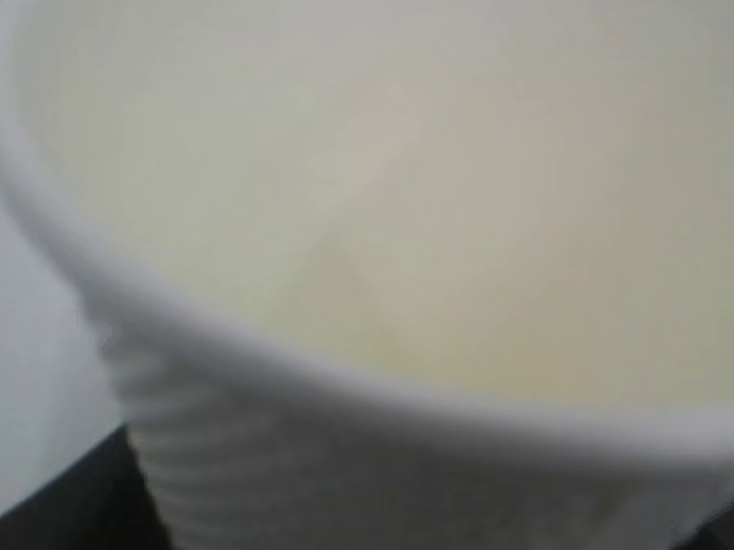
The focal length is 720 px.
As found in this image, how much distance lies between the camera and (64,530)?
7.5 centimetres

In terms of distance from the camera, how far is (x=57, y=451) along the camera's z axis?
153 mm

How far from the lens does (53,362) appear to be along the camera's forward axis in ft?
0.558

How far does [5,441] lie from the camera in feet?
0.505

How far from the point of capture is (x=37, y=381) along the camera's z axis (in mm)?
166

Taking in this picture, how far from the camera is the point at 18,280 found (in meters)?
0.188

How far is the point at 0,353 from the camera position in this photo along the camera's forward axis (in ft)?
0.558

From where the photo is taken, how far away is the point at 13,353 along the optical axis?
0.171 m
